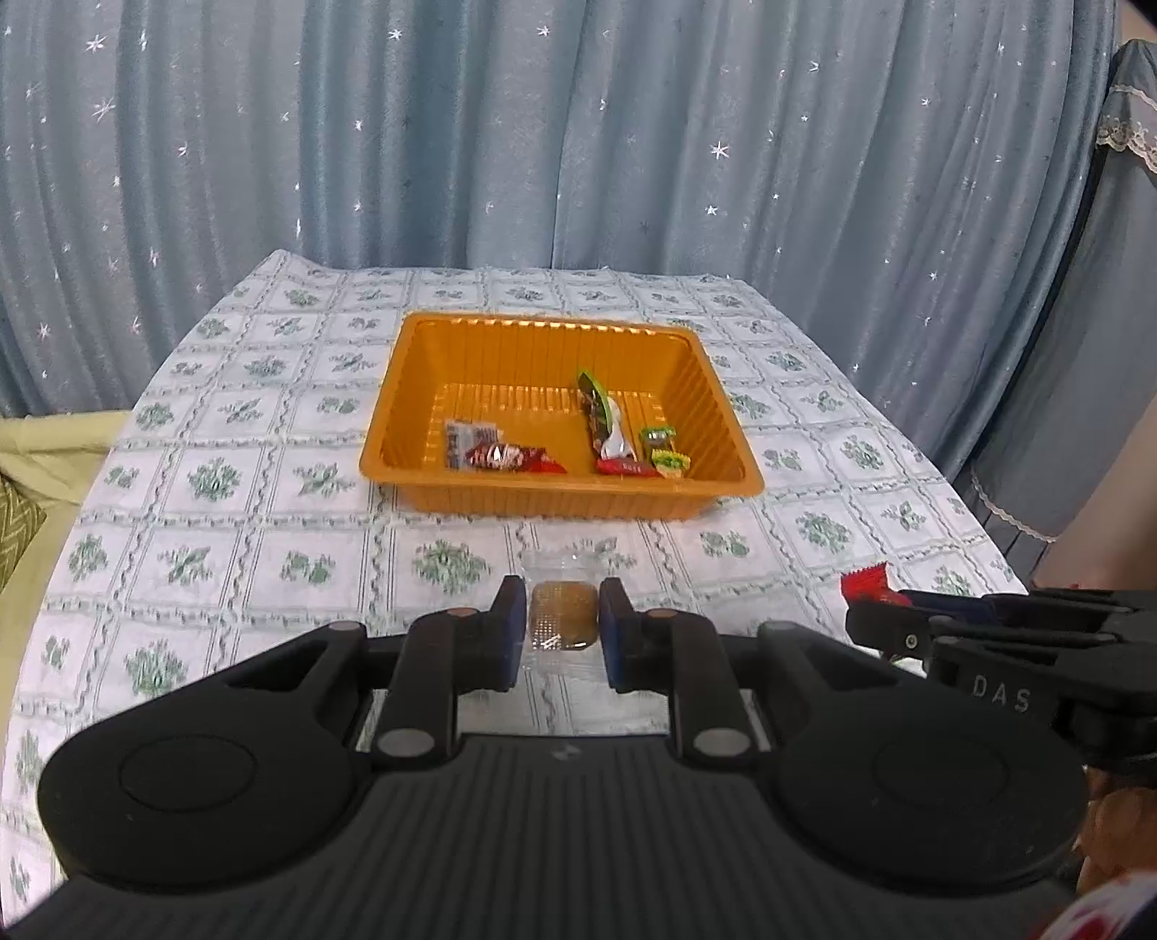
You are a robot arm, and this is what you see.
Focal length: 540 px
If the orange tray seen at (455, 366) stays put, does the red packet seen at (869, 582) need a nudge closer to the camera or farther from the camera to meet it?
A: farther
B: closer

A: farther

In the image, should the red packet move up or down to reach the orange tray seen at (455, 366)?
A: down
B: up

B: up

Imagine someone sliding the orange tray seen at (455, 366) over to the red packet. Right or left, in the image?
A: right
B: left

A: right

Would the gripper, opening to 10 cm, be too small for the orange tray seen at (455, 366)?
A: Yes
B: No

A: Yes

